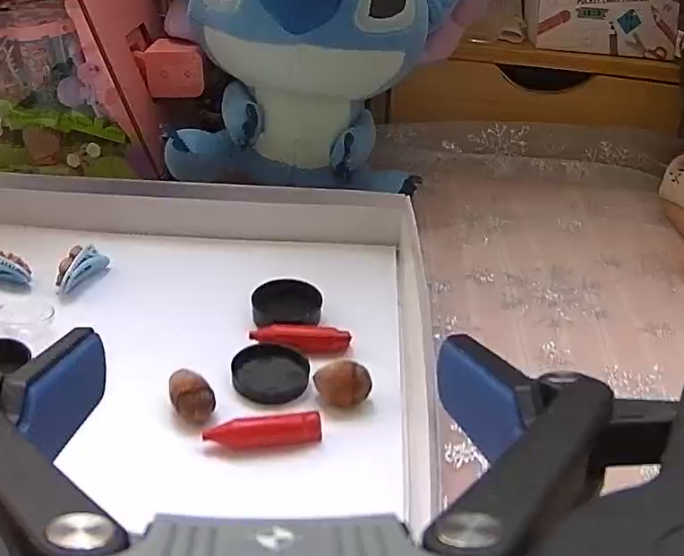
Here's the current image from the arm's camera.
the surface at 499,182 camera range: 44.6 centimeters
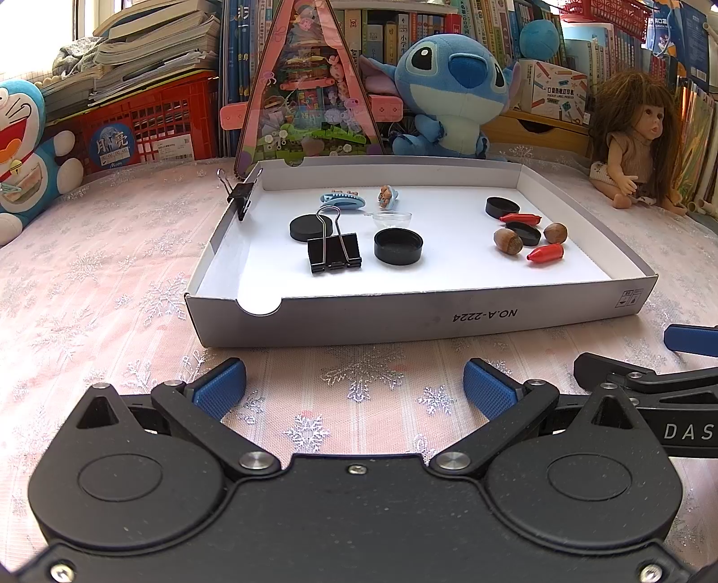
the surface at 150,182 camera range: 36.8 centimeters
